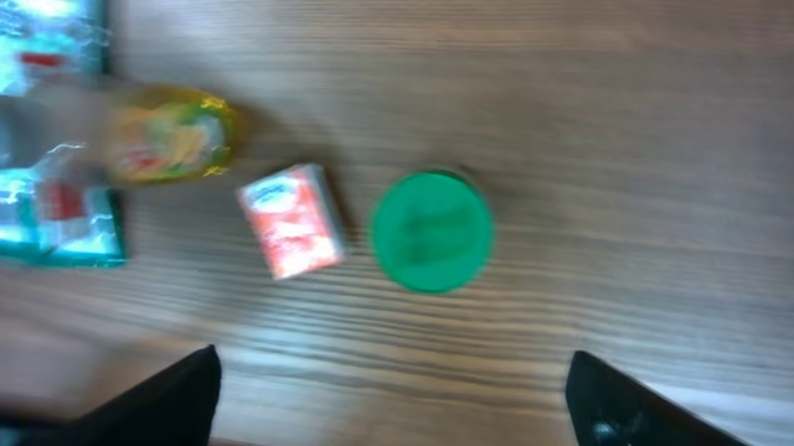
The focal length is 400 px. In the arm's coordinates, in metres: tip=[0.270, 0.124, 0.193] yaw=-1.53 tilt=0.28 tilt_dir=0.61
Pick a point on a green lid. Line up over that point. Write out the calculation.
Green lid: pixel (431, 231)
Going straight down, the gripper lands at: (429, 244)
Offset right in the image: about 0.000 m
Offset up in the image: about 0.007 m
Image right, in the arm's axes = (cos(yaw), sin(yaw)) = (cos(-1.53), sin(-1.53)) = (0.041, -0.999)
Image up, in the arm's axes = (-sin(yaw), cos(yaw)) = (0.999, 0.041)
Move = offset right * image right + offset up * image up = 0.000 * (0.041, -0.999) + 0.007 * (0.999, 0.041) = (0.007, 0.000) m
Goal = tip + move = (0.270, 0.124) + (0.007, 0.000) = (0.277, 0.124) m
Length of the move = sqrt(0.007^2 + 0.000^2) = 0.007 m
Lined up before moving (within 0.02 m)? 0.007 < 0.02, so yes
